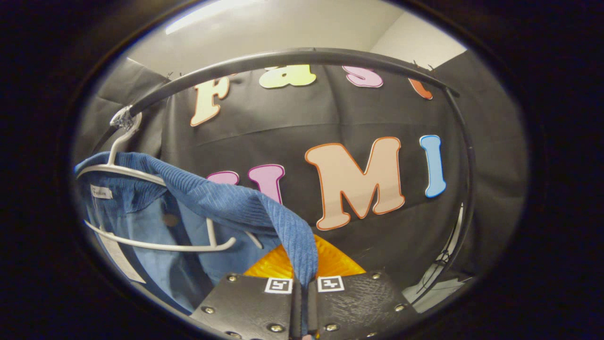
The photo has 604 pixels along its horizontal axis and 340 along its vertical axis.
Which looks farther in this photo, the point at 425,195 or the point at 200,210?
the point at 425,195

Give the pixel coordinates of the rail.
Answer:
[292, 55]

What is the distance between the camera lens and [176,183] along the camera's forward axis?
0.125 m

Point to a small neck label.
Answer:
[101, 192]

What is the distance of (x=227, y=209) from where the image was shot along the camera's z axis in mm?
140

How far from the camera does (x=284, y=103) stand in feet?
1.559

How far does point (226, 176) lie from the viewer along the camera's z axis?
46.4cm

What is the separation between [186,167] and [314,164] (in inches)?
19.14

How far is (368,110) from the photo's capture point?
48.4 cm

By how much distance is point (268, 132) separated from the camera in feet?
1.507

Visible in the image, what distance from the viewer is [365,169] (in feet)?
1.494

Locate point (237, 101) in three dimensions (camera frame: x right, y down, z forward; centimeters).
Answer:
(-25.2, -31.1, 47.5)

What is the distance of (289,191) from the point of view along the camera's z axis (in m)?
0.453

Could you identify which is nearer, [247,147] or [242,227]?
[242,227]

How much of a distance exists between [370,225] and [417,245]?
0.320 m

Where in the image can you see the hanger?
(155,245)

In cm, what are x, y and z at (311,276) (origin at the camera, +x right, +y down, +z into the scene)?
(0.5, 6.9, 7.0)

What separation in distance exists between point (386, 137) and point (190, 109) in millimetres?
801

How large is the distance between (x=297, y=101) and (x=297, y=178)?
1.007 feet

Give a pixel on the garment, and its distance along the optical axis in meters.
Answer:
[226,203], 0.139 meters
